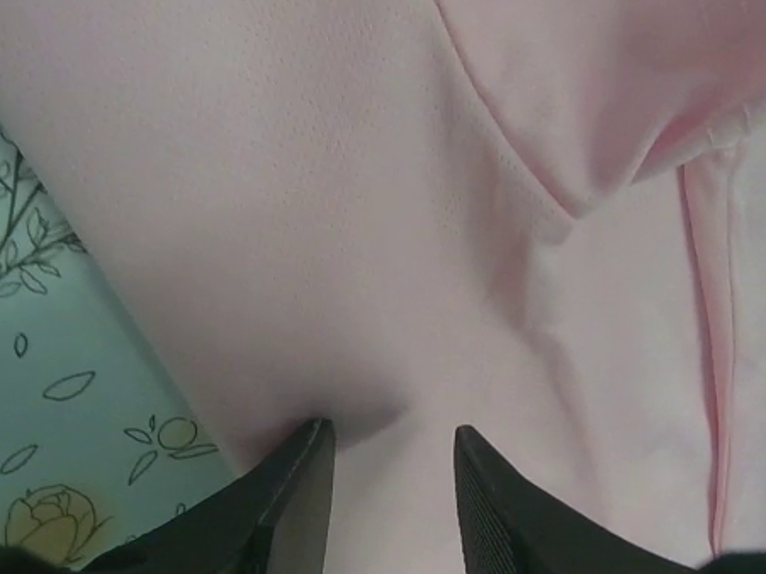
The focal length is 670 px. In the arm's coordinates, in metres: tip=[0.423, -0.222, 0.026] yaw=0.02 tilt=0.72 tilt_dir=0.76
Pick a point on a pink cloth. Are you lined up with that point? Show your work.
Pink cloth: pixel (345, 163)
Going straight down, the gripper lands at: (364, 417)
Offset right in the picture ≈ -0.005 m
Offset up in the picture ≈ 0.058 m
Picture right, in the arm's axes = (cos(yaw), sin(yaw)) = (cos(0.02), sin(0.02)) = (1.000, 0.020)
Picture up, in the arm's axes = (-sin(yaw), cos(yaw)) = (-0.020, 1.000)
Move = offset right × picture right + offset up × picture up = -0.005 × (1.000, 0.020) + 0.058 × (-0.020, 1.000) = (-0.006, 0.058) m
Target = tip + move = (0.423, -0.222) + (-0.006, 0.058) = (0.417, -0.164) m
Length of the move = √((-0.006)² + 0.058²) = 0.058 m
Lined up (within 0.02 m)? 0.058 ≥ 0.02, so no
